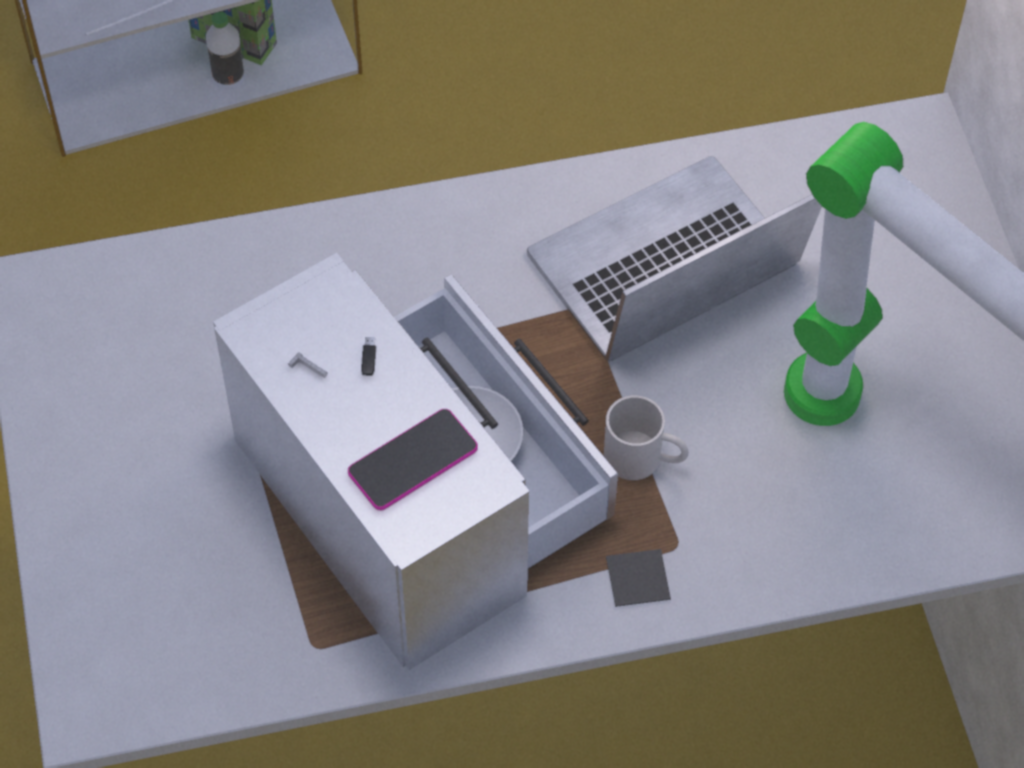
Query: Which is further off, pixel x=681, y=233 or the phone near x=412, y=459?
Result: It would be pixel x=681, y=233.
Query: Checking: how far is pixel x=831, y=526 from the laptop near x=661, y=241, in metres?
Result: My estimate is 0.48 meters.
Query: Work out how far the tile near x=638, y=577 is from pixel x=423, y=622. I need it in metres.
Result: Approximately 0.31 meters.
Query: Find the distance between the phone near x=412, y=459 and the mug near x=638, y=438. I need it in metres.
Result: About 0.44 meters.
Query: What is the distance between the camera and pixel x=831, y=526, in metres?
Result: I'd estimate 3.02 meters.
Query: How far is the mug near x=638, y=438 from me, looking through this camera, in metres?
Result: Approximately 3.08 meters.
